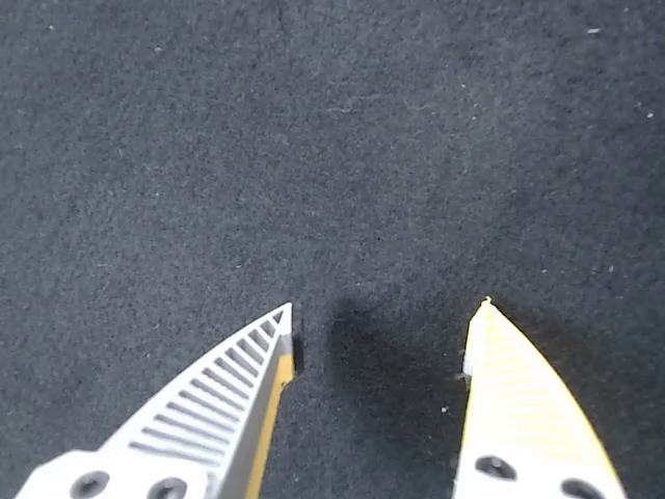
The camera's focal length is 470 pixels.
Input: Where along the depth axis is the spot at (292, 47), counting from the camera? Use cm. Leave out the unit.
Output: 16.8
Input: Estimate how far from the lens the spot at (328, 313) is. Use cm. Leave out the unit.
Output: 16.0
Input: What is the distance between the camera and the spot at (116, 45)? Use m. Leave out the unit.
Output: 0.189
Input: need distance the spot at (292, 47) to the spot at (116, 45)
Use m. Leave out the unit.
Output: 0.076
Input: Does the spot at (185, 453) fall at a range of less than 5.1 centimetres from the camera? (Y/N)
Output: N
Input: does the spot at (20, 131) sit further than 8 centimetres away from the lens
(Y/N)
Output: Y
